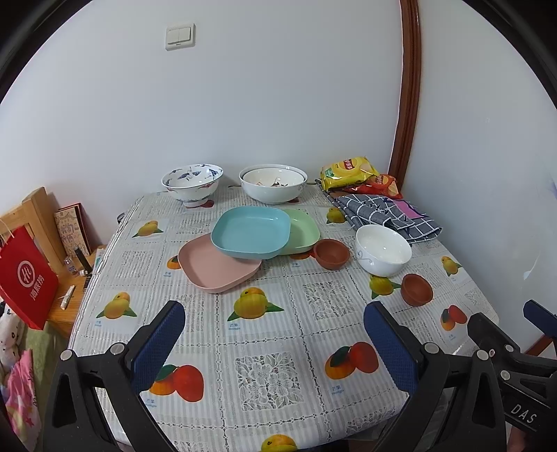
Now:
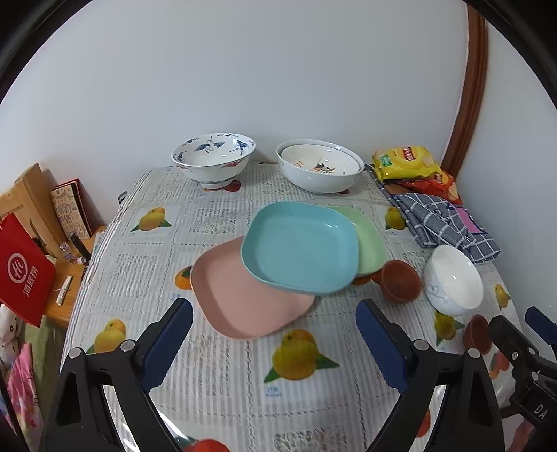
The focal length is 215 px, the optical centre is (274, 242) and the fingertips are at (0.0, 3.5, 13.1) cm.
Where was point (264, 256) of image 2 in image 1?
[226, 240]
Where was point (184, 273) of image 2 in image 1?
[173, 259]
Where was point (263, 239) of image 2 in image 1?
[227, 231]
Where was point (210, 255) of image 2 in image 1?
[191, 244]
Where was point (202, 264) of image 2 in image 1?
[185, 250]
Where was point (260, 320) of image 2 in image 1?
[225, 282]
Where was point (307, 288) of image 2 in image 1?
[254, 254]
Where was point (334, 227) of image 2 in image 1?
[275, 219]
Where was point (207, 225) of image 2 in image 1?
[189, 229]
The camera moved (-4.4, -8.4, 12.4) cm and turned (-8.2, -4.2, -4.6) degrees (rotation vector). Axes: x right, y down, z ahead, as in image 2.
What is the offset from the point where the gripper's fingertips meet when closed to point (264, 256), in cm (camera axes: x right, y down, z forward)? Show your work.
Match in image 1: (226, 240)
Lens distortion: small
Without the rotation = (226, 240) rotated by (8.2, 4.2, 4.6) degrees = (243, 206)
Shift in y = 206 - 256 = -50 px
Pixels from centre = 206 - 242 = -36 px
Depth = (focal length * move down - pixels from centre * move ahead) / shift = (215 * (-8.4) - (-36) * 12.4) / (-50) = (-1806 - (-446.4)) / (-50) = -1359.6 / (-50) = 27.2 cm
Right of the camera: about -1.4 cm
Down from the camera: about 1.9 cm
From the fingertips = (right, down, depth) - fingertips = (-1.4, 1.9, 27.2) - (0.0, 3.5, 13.1) = (-1.4, -1.6, 14.1) cm
Between the fingers? no
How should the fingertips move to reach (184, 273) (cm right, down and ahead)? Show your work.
Match in image 1: (173, 259)
Lens distortion: small
Without the rotation = (173, 259) rotated by (8.2, 4.2, 4.6) degrees = (192, 221)
Shift in y = 221 - 273 = -52 px
Pixels from centre = 221 - 242 = -21 px
Depth = (focal length * move down - pixels from centre * move ahead) / shift = (215 * (-8.4) - (-21) * 12.4) / (-52) = (-1806 - (-260.4)) / (-52) = -1545.6 / (-52) = 29.7 cm
Right of the camera: about -13.5 cm
Down from the camera: about 4.6 cm
From the fingertips = (right, down, depth) - fingertips = (-13.5, 4.6, 29.7) - (0.0, 3.5, 13.1) = (-13.5, 1.1, 16.6) cm
Between the fingers? no
